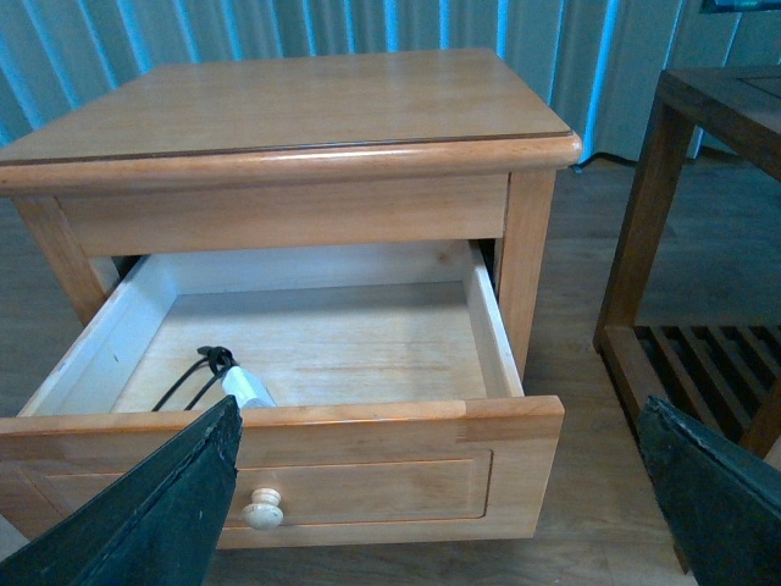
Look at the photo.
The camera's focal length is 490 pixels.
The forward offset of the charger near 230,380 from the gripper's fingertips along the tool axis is 24 centimetres.
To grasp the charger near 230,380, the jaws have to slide left.
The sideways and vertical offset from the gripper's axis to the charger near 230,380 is 14 centimetres left and 19 centimetres down.
